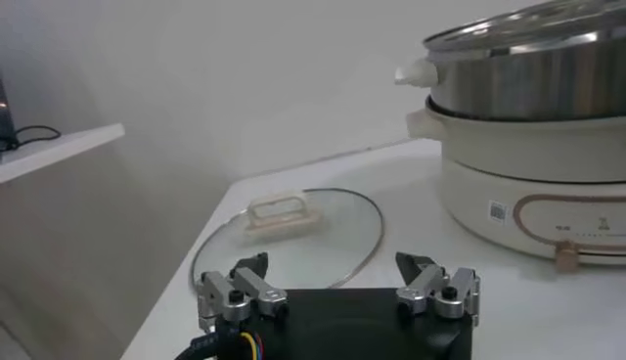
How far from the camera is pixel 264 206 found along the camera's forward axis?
467 mm

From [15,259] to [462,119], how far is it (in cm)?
113.1

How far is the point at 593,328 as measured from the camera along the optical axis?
25.2 cm

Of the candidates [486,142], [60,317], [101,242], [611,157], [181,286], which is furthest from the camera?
[60,317]

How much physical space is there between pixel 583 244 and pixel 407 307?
0.224m

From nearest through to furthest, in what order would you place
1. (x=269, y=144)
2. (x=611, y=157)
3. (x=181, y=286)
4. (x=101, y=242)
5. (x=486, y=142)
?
1. (x=611, y=157)
2. (x=486, y=142)
3. (x=181, y=286)
4. (x=269, y=144)
5. (x=101, y=242)

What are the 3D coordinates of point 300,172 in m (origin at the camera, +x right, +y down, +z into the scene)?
(-0.034, -0.023, 0.707)

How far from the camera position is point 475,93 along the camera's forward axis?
28.7cm

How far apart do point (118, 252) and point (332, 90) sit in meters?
0.697

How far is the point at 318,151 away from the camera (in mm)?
729

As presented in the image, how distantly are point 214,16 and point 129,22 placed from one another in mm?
170

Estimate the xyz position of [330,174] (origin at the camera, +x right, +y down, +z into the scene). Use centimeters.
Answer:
(2.8, -1.7, 65.5)

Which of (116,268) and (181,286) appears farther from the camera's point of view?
(116,268)

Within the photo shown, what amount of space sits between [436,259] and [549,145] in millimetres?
164

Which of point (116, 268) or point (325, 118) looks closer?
point (325, 118)

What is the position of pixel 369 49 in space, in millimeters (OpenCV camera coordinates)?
(106, -266, 639)

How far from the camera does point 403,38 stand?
62.9 centimetres

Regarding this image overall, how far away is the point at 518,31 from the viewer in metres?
0.245

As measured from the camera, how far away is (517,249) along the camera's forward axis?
0.319 meters

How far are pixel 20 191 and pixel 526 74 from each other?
1.037 metres

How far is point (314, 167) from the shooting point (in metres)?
0.711

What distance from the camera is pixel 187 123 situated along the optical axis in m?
0.705

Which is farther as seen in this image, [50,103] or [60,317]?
[60,317]
